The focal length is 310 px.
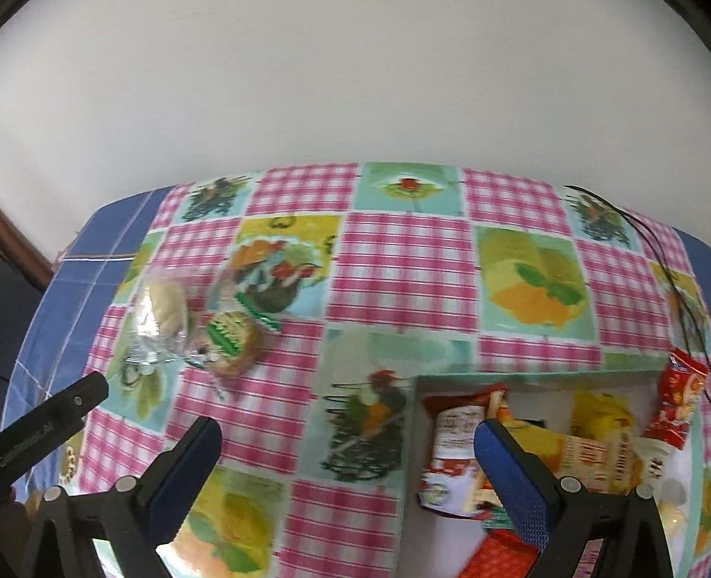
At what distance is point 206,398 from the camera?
0.717ft

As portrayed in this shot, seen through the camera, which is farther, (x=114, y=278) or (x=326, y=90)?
(x=114, y=278)

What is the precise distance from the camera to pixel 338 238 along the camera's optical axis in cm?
28.9

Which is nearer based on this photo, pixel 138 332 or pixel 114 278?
pixel 138 332

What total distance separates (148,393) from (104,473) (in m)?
0.10

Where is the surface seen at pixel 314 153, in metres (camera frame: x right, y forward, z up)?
(-0.050, 0.359, 0.173)

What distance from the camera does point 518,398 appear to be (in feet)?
0.61

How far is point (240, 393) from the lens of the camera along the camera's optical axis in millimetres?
219

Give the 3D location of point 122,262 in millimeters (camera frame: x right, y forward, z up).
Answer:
(-324, 338, 49)

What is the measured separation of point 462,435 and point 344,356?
10.7cm

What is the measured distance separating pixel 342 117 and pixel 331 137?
3.1 centimetres

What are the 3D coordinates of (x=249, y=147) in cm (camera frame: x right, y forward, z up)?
(-13.9, 36.4, 19.5)

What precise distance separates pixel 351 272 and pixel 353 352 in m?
0.07

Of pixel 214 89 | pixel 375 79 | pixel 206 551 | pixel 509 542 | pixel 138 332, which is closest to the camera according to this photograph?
pixel 509 542

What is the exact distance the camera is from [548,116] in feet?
0.85

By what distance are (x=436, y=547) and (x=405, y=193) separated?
0.32 meters

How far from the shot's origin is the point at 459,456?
14.6 cm

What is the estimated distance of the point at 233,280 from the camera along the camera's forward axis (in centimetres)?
27.9

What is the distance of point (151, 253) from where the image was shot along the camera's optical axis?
33.2cm

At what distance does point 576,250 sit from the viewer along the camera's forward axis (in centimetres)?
25.5

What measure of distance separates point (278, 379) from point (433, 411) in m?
0.12

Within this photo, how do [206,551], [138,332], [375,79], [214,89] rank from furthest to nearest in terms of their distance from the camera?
[214,89]
[375,79]
[138,332]
[206,551]

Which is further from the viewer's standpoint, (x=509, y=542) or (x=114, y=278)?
(x=114, y=278)
